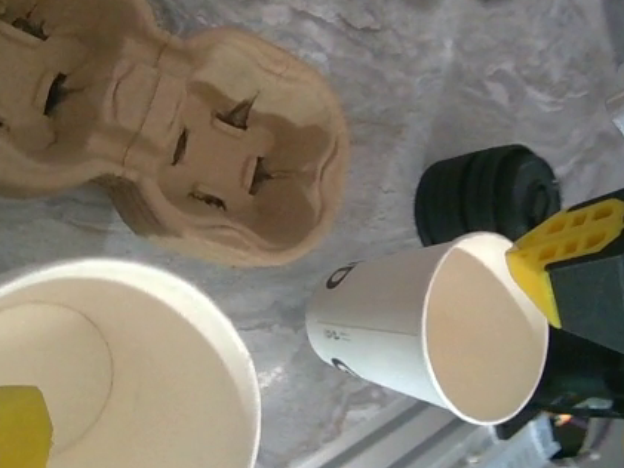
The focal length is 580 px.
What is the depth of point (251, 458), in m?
0.16
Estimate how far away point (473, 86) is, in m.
0.51
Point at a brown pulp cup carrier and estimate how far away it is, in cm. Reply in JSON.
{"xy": [14, 67], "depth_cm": 25.8}
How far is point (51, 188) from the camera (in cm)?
22.6
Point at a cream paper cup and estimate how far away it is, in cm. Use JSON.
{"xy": [455, 359], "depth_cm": 30.5}
